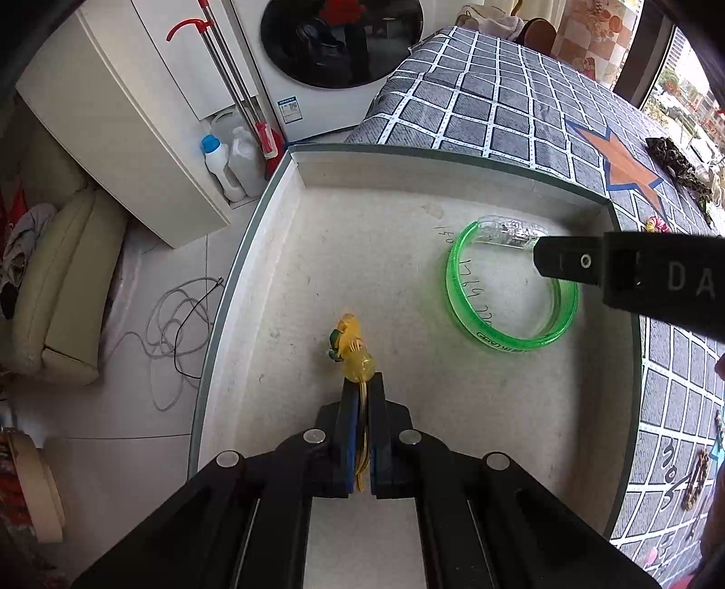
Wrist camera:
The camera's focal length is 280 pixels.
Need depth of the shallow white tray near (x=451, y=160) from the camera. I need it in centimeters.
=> around 13.8cm
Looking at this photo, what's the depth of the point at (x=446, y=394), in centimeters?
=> around 12.6cm
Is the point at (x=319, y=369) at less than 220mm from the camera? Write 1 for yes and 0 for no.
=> 1
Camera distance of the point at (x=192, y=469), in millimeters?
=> around 98mm
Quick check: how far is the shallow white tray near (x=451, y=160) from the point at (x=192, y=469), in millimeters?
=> around 211mm
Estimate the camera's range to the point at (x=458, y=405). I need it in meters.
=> around 0.123m
